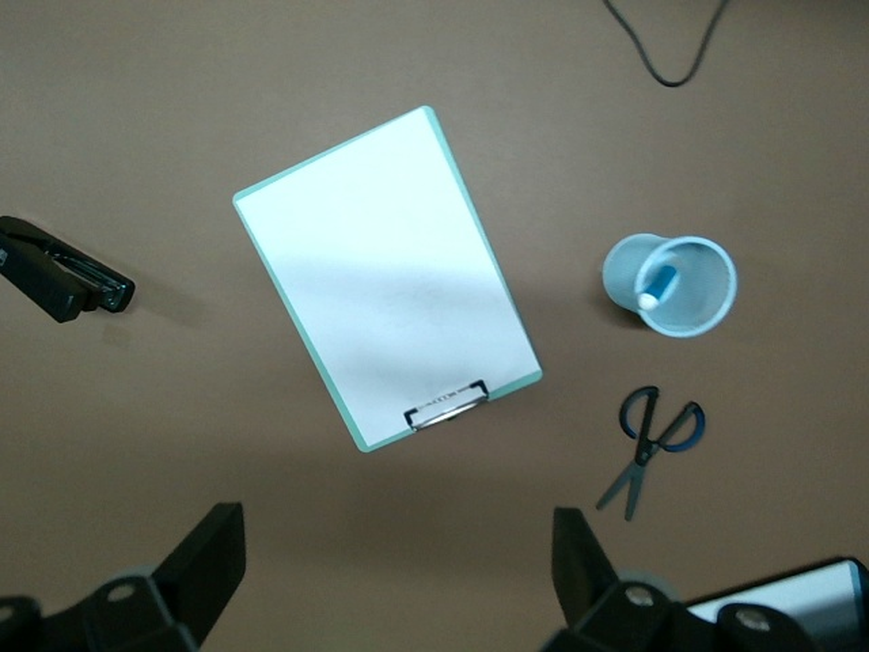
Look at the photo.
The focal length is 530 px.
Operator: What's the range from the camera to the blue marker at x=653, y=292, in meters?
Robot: 0.469 meters
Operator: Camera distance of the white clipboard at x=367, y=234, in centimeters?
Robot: 54.3 centimeters
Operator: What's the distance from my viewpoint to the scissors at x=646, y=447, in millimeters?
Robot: 593 millimeters
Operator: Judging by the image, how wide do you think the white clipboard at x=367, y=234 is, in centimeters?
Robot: 22.0 centimeters
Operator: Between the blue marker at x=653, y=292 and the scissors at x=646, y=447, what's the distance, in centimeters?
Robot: 21.3 centimeters
